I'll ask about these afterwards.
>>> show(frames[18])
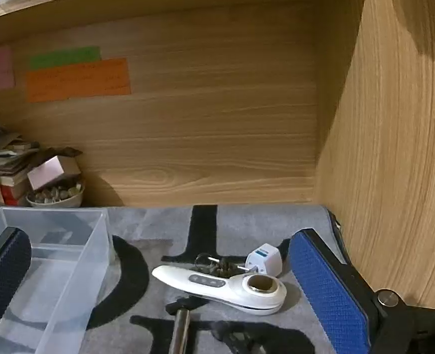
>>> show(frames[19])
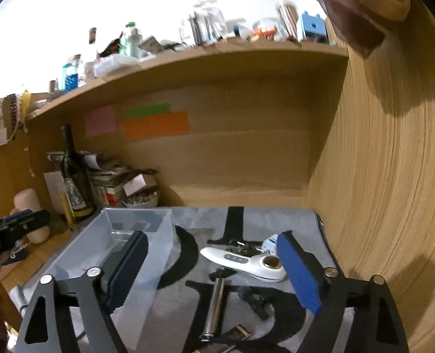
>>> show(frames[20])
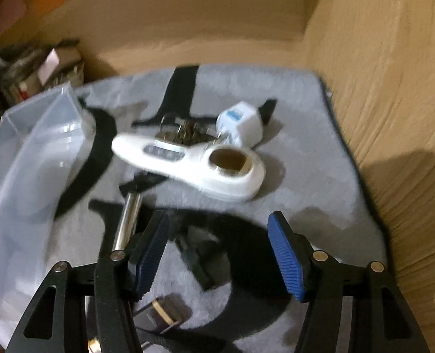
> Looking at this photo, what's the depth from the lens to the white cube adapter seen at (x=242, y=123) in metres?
Approx. 0.169 m.
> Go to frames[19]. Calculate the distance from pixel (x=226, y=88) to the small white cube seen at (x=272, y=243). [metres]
Approx. 0.369 m.
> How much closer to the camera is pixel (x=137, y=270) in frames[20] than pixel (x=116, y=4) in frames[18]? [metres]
0.268 m.
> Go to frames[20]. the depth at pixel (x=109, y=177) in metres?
Approx. 0.189 m.
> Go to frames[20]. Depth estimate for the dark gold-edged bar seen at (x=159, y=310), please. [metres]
Approx. 0.107 m.
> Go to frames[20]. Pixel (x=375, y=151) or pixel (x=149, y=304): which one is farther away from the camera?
Pixel (x=375, y=151).
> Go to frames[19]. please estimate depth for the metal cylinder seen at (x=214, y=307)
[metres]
Approx. 0.207 m.
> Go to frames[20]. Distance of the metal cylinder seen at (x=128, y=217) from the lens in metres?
Approx. 0.151 m.
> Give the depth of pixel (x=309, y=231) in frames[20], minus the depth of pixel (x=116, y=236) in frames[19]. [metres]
-0.224 m.
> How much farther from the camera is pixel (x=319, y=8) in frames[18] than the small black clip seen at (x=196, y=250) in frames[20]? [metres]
0.269 m.
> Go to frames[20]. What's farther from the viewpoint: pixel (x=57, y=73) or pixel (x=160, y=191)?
Pixel (x=57, y=73).
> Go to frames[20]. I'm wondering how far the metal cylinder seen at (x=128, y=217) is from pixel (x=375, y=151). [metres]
Approx. 0.215 m.
